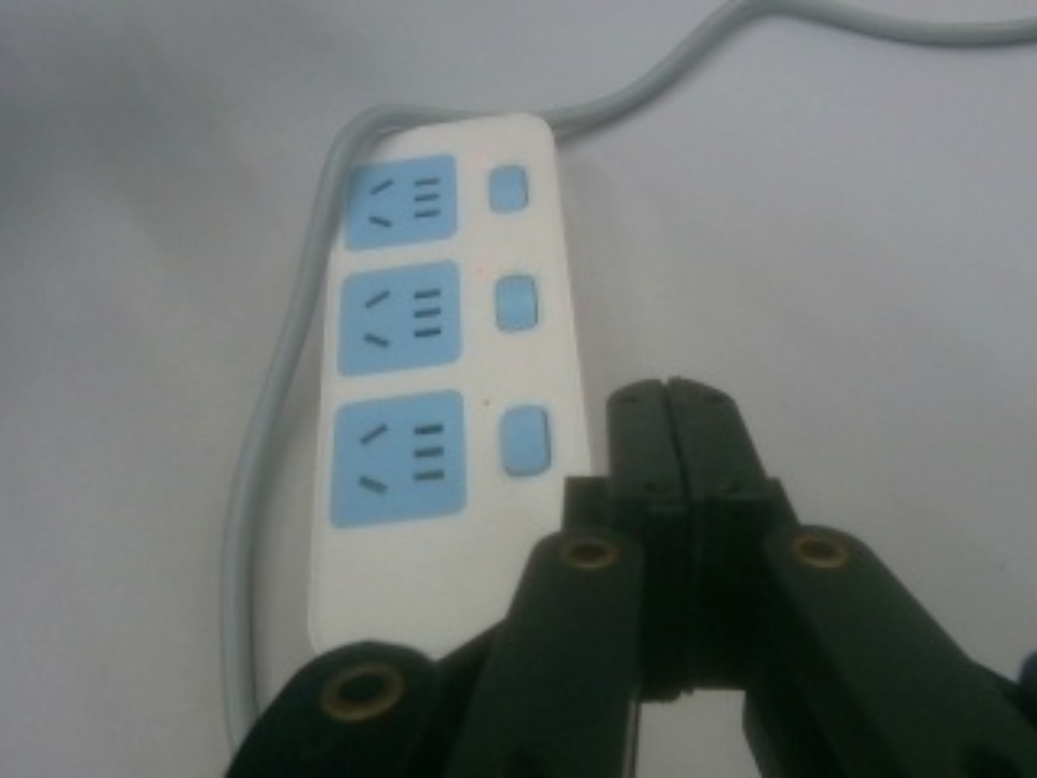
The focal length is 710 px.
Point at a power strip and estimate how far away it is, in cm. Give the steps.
Position in the image: (452, 439)
Edge pixels: (326, 379), (581, 391)
Span in the image = √((581 − 326)² + (391 − 379)²) = 255 px
Real span ≈ 7.0 cm
Depth = focal length × real span ÷ span in the image = 710 × 7.0 ÷ 255 = 19.5 cm
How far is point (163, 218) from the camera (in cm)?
25.9
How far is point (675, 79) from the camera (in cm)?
27.3
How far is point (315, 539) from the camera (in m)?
0.17
